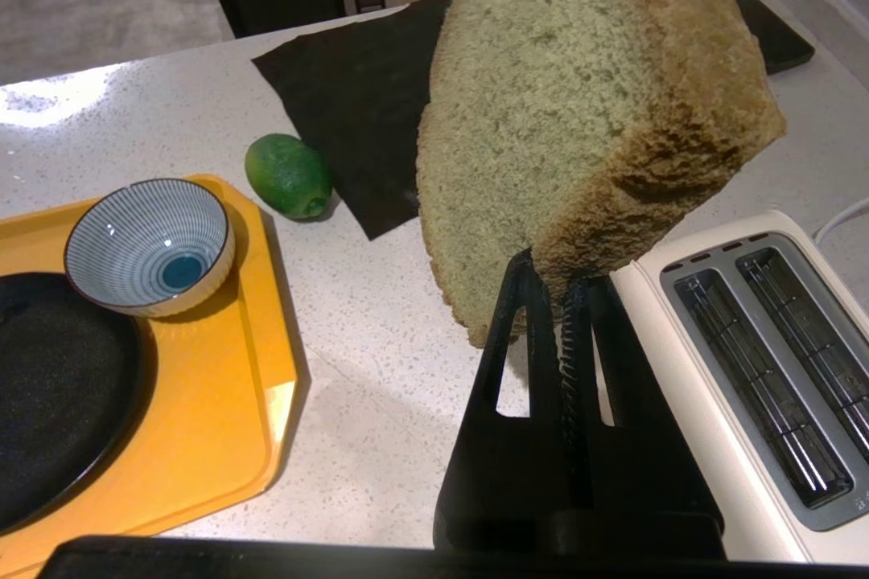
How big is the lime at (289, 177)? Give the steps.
Real size ≈ 6.0 cm
Endpoints: (268, 205), (311, 149)
Size in pixels = √((311 − 268)² + (205 − 149)²) = 71 px
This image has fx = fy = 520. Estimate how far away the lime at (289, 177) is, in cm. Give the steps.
Distance = focal length × real size ÷ size in pixels = 520 × 6.0 ÷ 71 = 43.9 cm
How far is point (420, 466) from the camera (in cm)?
38.8
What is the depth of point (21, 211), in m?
0.460
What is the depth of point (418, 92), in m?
0.549
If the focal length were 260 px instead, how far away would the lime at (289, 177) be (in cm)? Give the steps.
Distance = focal length × real size ÷ size in pixels = 260 × 6.0 ÷ 71 = 22.0 cm
